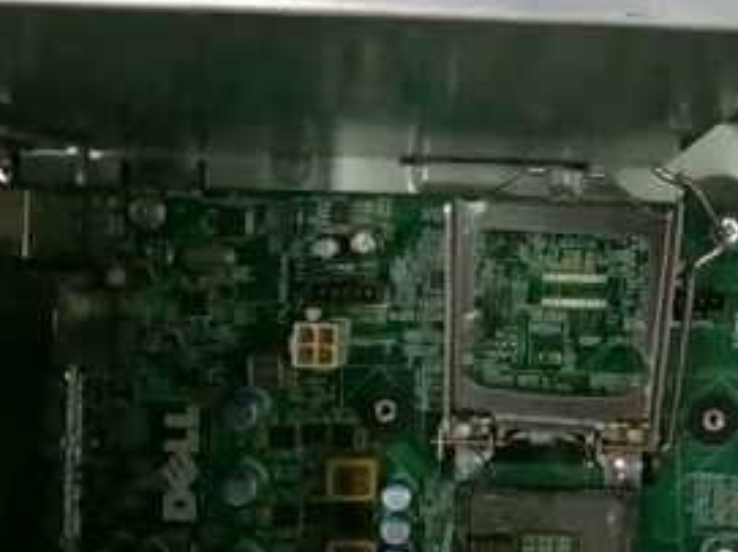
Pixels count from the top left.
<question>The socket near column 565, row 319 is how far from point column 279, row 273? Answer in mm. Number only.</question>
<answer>66</answer>
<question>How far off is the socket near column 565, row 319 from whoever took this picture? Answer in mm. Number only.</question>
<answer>241</answer>
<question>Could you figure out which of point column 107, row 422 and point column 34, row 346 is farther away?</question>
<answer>point column 107, row 422</answer>
